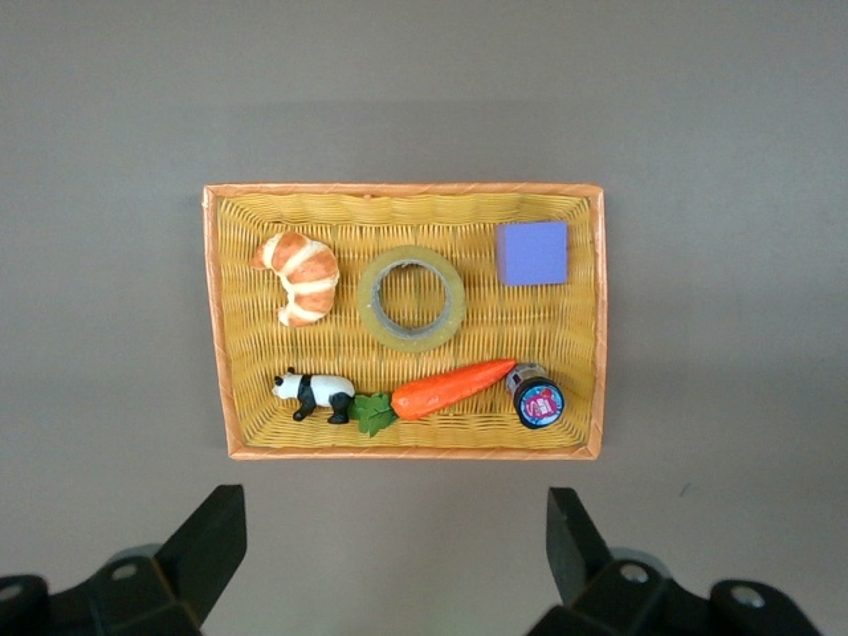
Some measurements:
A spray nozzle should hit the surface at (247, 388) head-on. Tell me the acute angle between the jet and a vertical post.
66 degrees
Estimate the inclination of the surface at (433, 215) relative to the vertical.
26 degrees
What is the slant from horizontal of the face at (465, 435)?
71 degrees
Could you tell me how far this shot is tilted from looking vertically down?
8 degrees
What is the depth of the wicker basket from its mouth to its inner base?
6.5 centimeters
